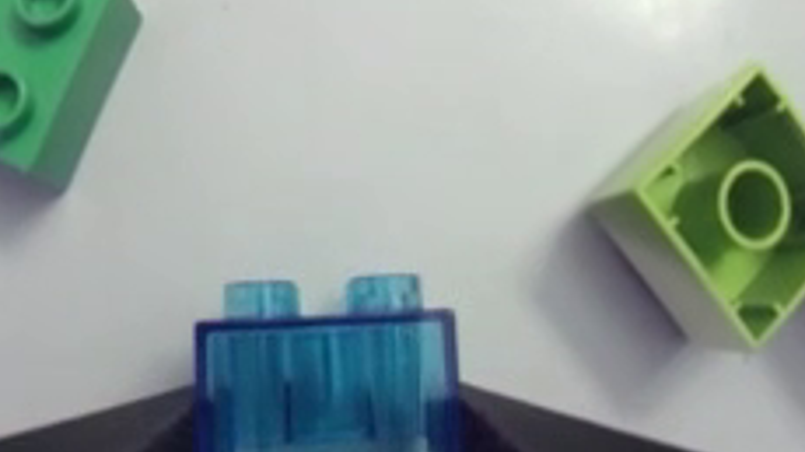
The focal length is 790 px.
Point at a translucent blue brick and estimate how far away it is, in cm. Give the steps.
Pixel: (330, 387)
Opposite edges: (193, 383), (456, 370)
Span in the image = √((456 − 193)² + (383 − 370)²) = 263 px
Physical span ≈ 3.2 cm
Distance from the camera = focal length × physical span ÷ span in the image = 790 × 3.2 ÷ 263 = 9.6 cm
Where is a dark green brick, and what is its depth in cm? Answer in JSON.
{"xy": [5, 50], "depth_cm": 10.8}
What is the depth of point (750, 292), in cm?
11.2
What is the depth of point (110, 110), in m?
0.127
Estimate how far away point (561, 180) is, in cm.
12.8
